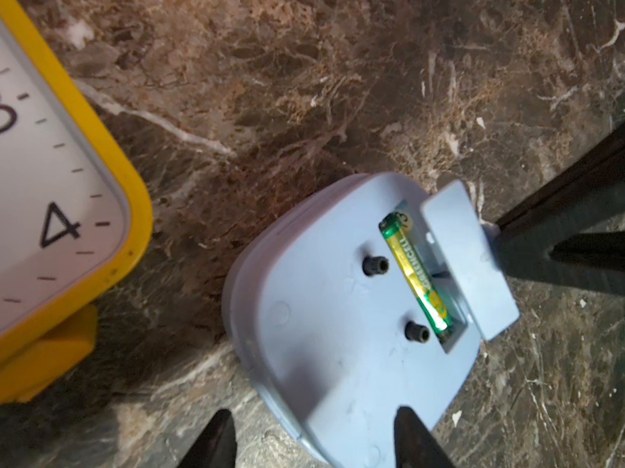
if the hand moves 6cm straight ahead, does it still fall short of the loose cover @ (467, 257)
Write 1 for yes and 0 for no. 0
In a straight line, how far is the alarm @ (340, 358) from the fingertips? ~2.3cm
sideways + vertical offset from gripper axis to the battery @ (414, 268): 3.8cm right, 1.9cm up
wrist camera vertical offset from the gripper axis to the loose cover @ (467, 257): 2.7cm up
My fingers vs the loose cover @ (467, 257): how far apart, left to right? 5.4cm right
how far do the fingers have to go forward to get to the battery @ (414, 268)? ~4.6cm
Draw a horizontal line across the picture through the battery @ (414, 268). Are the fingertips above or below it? below
